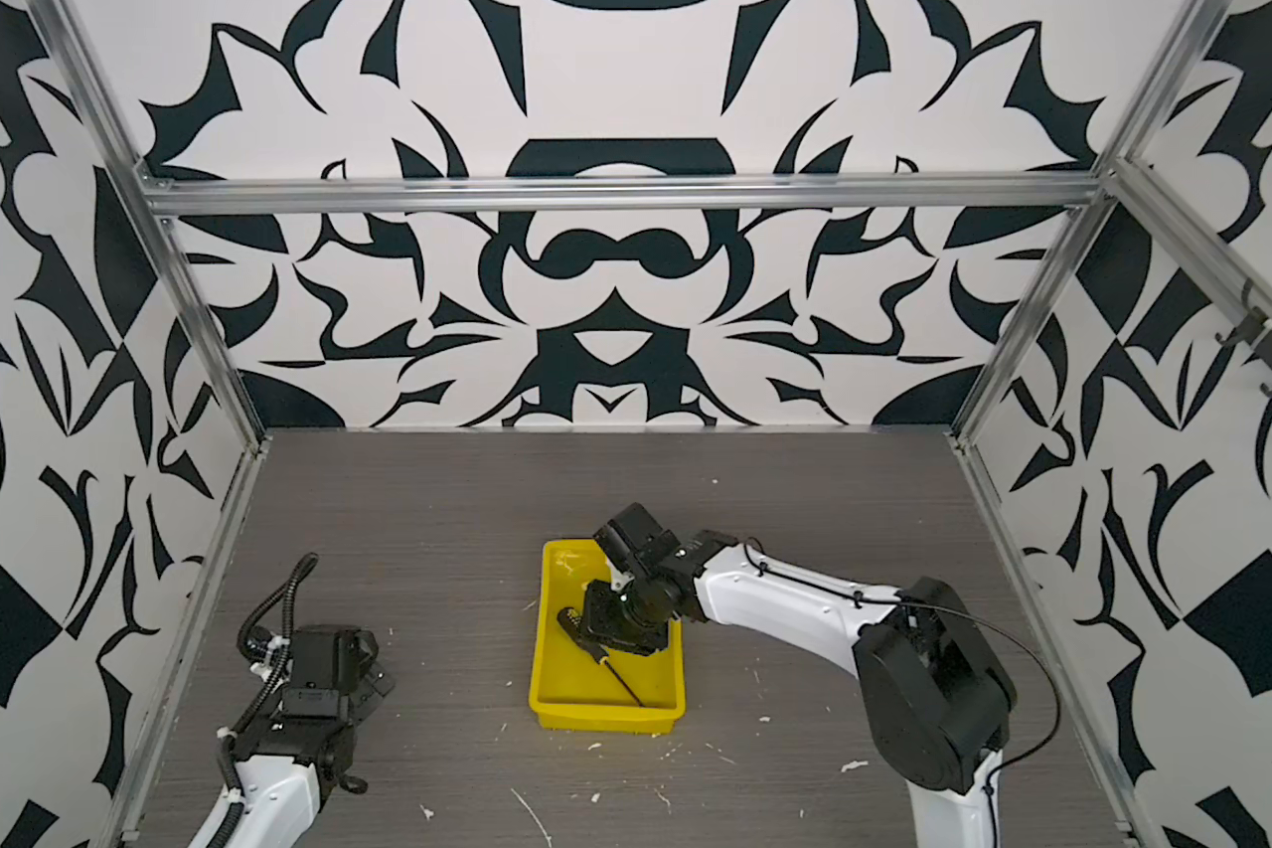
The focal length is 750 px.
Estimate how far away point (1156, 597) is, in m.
0.87
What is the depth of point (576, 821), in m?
0.85
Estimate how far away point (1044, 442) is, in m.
1.08
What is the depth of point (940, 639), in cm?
57.0
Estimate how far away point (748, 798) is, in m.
0.87
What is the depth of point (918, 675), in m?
0.52
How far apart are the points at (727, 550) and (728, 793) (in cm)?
34.0
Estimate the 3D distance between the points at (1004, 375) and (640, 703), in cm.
77.7
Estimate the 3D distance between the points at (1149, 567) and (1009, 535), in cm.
28.1
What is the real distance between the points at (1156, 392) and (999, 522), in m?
0.34
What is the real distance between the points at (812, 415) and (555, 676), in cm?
64.5
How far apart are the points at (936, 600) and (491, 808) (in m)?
0.55
